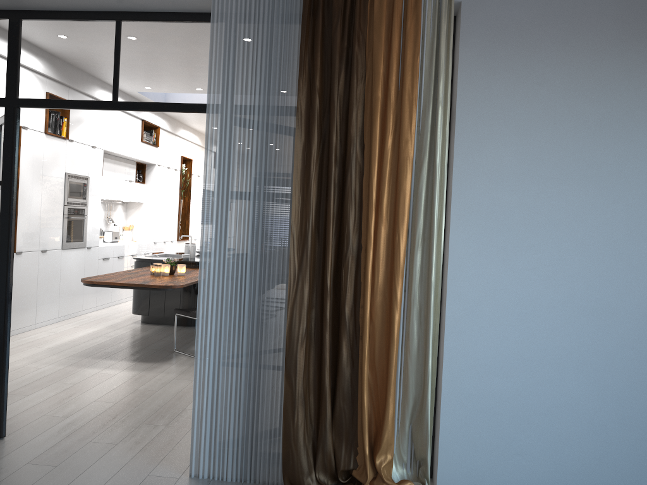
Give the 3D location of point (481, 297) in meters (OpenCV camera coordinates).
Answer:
(0.86, 0.38, 3.04)

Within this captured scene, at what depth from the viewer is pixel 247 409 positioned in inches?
123

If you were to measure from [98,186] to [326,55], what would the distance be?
6149mm

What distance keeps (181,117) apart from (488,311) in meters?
8.86

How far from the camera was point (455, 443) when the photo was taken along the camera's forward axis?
10.0 ft

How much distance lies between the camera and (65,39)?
350 cm

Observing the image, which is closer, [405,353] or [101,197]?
[405,353]

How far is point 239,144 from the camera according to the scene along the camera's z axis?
3.14 meters

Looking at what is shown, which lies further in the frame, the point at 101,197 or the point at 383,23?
the point at 101,197

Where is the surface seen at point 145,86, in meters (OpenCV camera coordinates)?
(-1.09, -0.87, 3.45)

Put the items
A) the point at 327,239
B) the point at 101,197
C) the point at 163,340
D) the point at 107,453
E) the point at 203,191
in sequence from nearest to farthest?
the point at 327,239, the point at 203,191, the point at 107,453, the point at 163,340, the point at 101,197

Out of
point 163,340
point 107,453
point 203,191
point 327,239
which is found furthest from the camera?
point 163,340

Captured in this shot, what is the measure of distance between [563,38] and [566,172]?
716mm

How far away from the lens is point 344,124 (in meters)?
3.04

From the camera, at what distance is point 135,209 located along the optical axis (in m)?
10.3

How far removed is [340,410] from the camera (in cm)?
298

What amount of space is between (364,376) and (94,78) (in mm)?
2426

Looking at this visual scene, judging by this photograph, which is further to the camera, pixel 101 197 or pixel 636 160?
pixel 101 197

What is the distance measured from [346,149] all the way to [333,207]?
322 millimetres

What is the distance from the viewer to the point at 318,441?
293 cm

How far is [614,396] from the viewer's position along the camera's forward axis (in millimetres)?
2973

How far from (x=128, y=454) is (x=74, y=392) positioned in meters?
1.38

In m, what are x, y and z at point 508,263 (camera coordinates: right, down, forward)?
(1.00, 0.19, 3.02)
